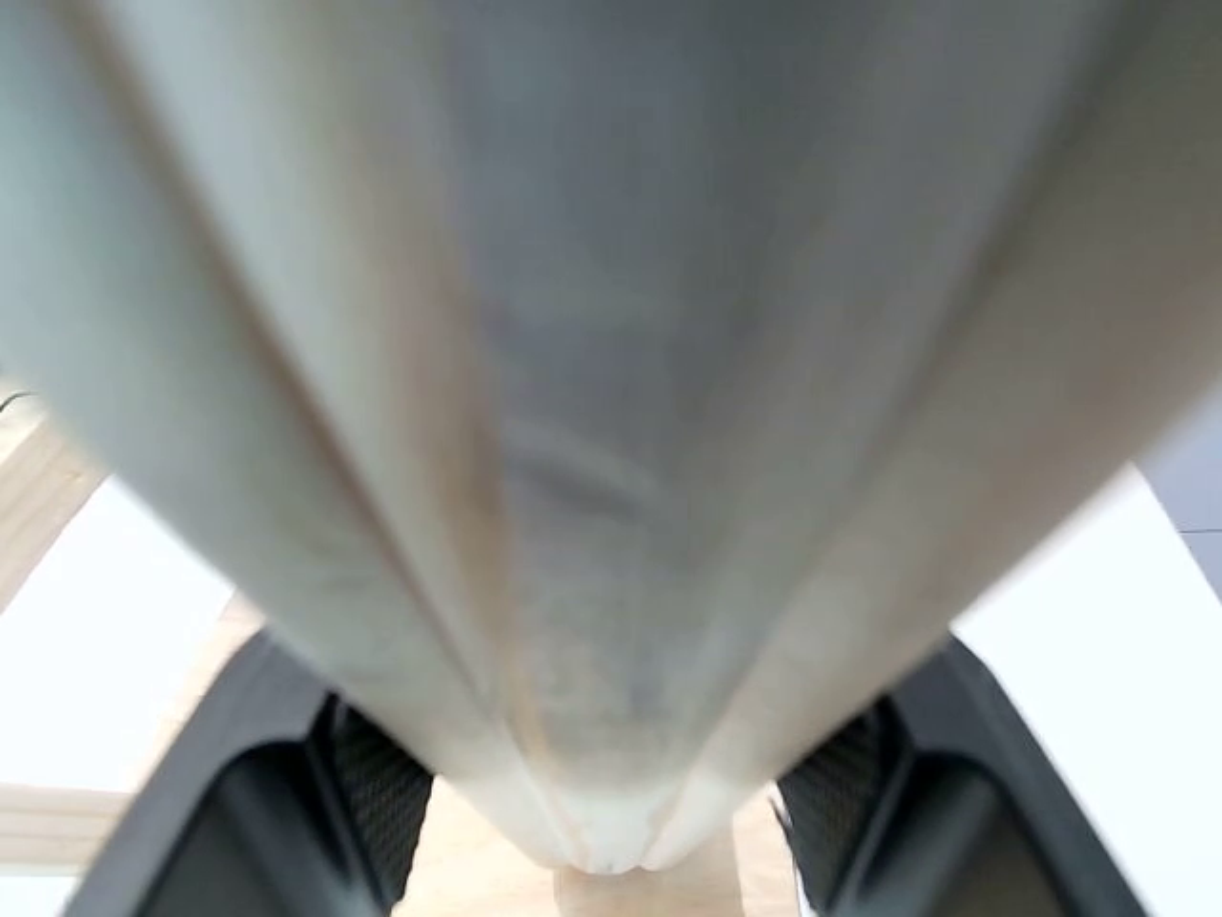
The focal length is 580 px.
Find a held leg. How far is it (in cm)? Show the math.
Location: (613, 384)
Endpoints: (79, 437), (1159, 437)
Apparent size = 1159 - 79 = 1080 px
Actual size ≈ 7.2 cm
Depth = focal length * actual size / apparent size = 580 * 7.2 / 1080 = 3.9 cm
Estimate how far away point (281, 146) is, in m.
0.03
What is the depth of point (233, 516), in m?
0.05
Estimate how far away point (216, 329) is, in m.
0.04
